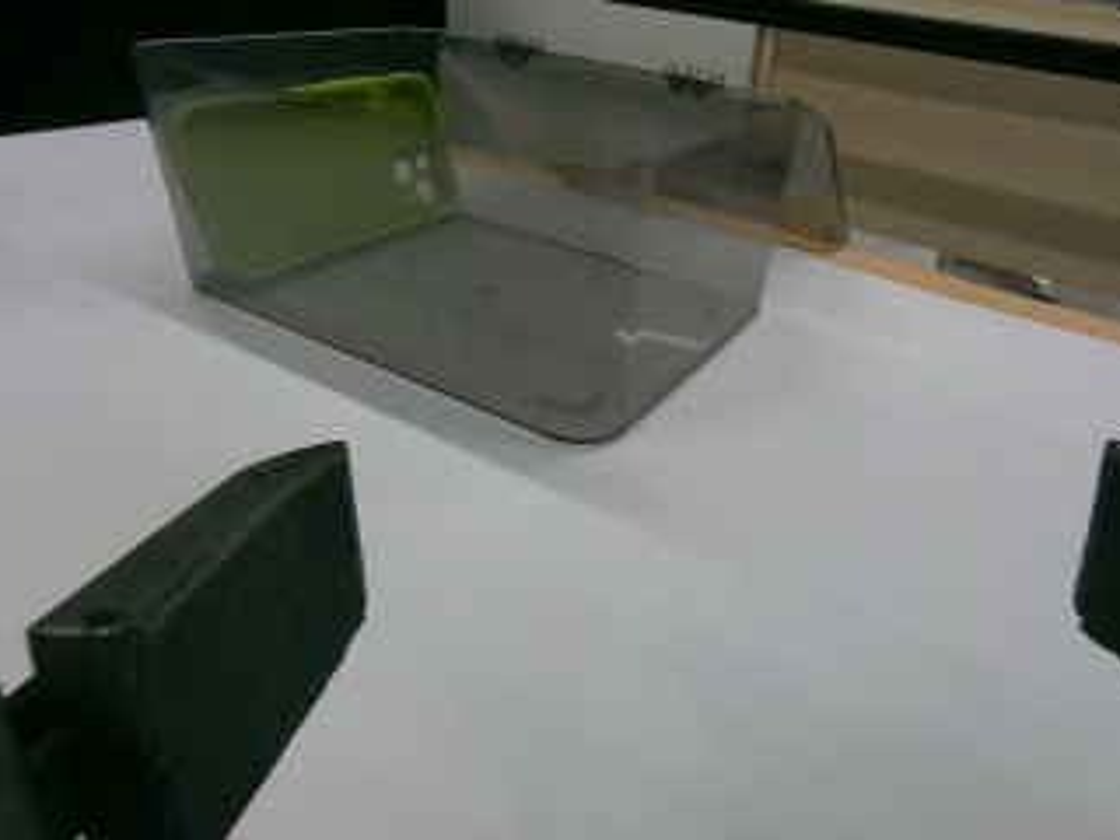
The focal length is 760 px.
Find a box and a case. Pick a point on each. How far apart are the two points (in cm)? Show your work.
Box: pixel (470, 264), depth: about 25.0 cm
Case: pixel (306, 173), depth: about 26.8 cm
Offset in the image plane: about 7.3 cm
Depth offset = 26.8 - 25.0 = 1.8 cm
Distance = sqrt(offset in the image plane^2 + depth offset^2) = sqrt(7.3^2 + 1.8^2) = 7.5 cm
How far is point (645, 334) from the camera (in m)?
0.260
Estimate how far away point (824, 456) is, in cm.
27.9
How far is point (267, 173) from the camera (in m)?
0.279
